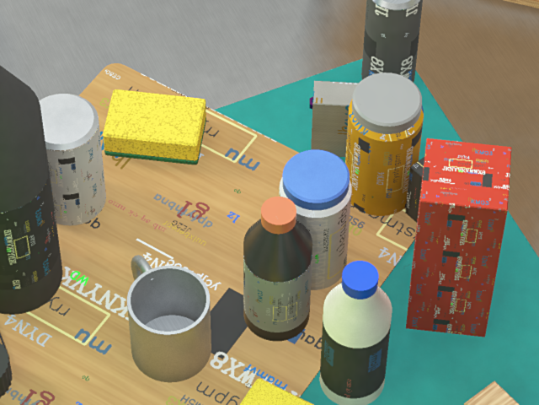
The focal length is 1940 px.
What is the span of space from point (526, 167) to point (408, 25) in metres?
1.20

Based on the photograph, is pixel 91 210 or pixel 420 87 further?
pixel 420 87

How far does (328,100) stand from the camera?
1.82 meters

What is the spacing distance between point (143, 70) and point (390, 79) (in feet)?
4.61

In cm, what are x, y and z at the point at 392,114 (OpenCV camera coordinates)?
(11.0, -7.8, 172.8)

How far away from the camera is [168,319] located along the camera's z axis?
1.75 metres

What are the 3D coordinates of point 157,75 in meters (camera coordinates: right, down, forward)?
(-0.179, -0.203, 3.112)

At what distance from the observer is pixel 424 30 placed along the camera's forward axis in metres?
3.17

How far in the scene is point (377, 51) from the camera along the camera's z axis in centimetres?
187.0

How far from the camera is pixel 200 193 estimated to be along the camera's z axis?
1.85 meters

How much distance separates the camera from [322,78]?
6.349 feet

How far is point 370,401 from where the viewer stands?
67.30 inches

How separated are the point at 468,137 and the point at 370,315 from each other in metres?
1.46

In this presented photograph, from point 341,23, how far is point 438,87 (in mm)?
204

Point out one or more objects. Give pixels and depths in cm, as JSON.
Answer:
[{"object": "can", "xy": [73, 158], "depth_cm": 173.8}, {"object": "jar", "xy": [321, 209], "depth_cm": 167.9}]

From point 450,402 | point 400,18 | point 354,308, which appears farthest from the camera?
point 400,18

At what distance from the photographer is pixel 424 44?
10.355 feet

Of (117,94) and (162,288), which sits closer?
(162,288)
